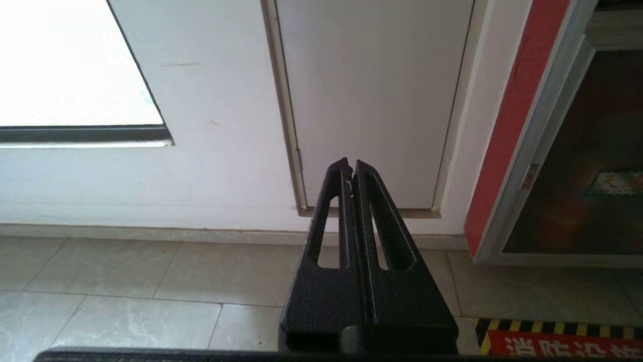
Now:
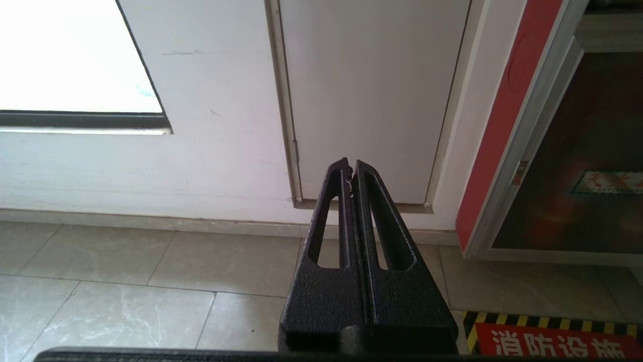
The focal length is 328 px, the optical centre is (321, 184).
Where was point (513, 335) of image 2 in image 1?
[528, 342]
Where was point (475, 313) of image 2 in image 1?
[487, 321]
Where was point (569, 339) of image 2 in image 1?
[587, 345]
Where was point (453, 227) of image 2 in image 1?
[461, 231]
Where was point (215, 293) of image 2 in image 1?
[221, 305]
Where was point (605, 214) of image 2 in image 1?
[621, 216]
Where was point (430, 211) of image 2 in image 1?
[437, 215]
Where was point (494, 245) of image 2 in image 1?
[505, 250]
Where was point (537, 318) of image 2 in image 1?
[552, 323]
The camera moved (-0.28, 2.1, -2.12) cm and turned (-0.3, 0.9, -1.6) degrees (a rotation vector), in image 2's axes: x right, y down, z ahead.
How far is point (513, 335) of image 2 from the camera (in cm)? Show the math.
Match in image 1: (528, 342)
Lens distortion: small
Without the rotation = (528, 342) rotated by (0.3, -0.9, 1.6) degrees = (516, 344)
Shift in y = 344 − 335 = 9 px, too small to triangulate
Depth ≈ 110.9 cm
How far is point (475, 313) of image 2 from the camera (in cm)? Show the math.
Match in image 1: (487, 321)
Lens distortion: small
Without the rotation = (487, 321) rotated by (0.3, -0.9, 1.6) degrees = (476, 322)
Shift in y = 322 − 313 = 9 px, too small to triangulate
Depth ≈ 117.0 cm
